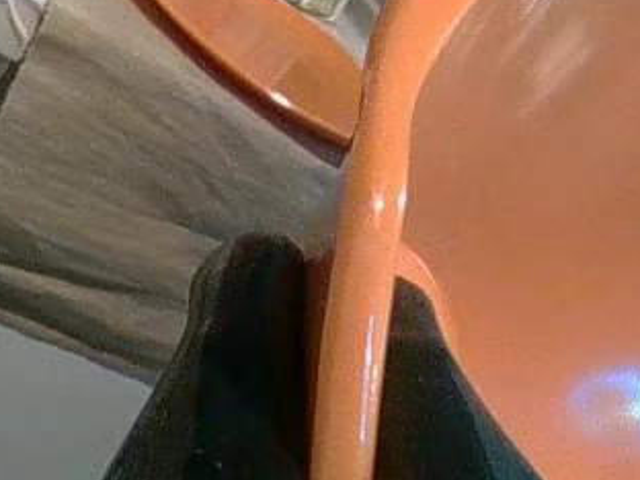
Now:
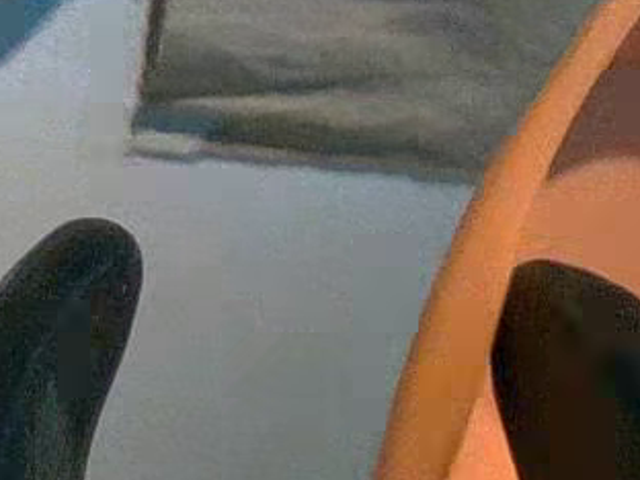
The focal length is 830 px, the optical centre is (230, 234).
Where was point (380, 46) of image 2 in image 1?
[175, 270]
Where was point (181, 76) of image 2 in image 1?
out of view
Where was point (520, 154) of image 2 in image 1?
moved
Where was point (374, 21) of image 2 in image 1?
[175, 247]
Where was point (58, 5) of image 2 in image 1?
out of view
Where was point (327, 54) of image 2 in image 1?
[120, 261]
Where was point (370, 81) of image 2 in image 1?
[156, 298]
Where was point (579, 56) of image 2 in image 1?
moved
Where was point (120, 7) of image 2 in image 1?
out of view
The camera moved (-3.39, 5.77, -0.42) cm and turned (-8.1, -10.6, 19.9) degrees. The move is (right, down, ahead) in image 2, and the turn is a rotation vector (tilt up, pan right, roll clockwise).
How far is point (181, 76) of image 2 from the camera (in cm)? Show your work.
In image 1: out of view, so can't triangulate
Depth ≈ 45.2 cm
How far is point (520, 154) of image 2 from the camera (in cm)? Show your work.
In image 1: it moved, so can't triangulate
Depth ≈ 8.4 cm
